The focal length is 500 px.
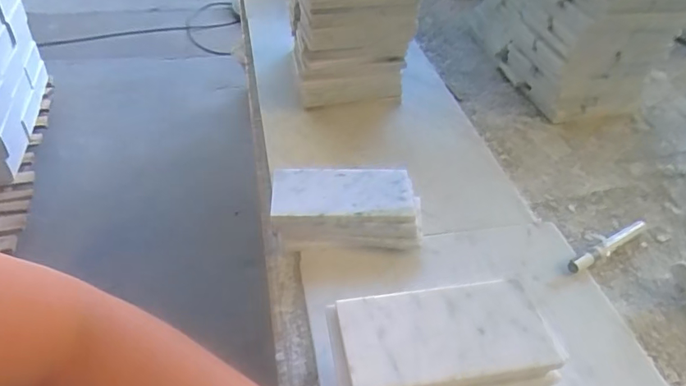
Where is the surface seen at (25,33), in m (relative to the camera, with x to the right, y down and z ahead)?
(-0.952, -0.479, 1.501)

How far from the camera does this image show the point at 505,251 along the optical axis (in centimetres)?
54.9

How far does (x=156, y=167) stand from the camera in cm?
162.6

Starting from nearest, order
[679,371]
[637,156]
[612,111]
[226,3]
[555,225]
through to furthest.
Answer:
1. [679,371]
2. [555,225]
3. [637,156]
4. [612,111]
5. [226,3]

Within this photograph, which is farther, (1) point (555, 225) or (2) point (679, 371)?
(1) point (555, 225)

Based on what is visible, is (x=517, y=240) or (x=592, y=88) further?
(x=592, y=88)

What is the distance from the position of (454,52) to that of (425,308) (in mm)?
661

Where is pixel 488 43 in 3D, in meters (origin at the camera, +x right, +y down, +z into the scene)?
(0.263, -0.270, 0.902)

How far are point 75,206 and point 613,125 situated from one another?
1427 millimetres

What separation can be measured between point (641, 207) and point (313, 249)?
1.372 feet

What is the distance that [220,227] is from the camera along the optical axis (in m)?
1.562

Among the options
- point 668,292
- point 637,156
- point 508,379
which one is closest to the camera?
point 508,379

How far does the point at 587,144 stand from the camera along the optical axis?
2.398 ft

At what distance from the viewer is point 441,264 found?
536mm

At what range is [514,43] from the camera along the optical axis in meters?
0.813

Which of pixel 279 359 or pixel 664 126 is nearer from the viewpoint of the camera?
pixel 279 359

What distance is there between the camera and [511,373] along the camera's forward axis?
1.146 feet

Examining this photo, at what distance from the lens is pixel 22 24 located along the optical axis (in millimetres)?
1460

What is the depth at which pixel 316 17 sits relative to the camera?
0.635m

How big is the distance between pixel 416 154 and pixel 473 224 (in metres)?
0.128

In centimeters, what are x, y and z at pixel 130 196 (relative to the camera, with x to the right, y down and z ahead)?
(-66.2, 1.1, 155.3)

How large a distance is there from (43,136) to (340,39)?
1251 millimetres

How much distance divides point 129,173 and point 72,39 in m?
0.560
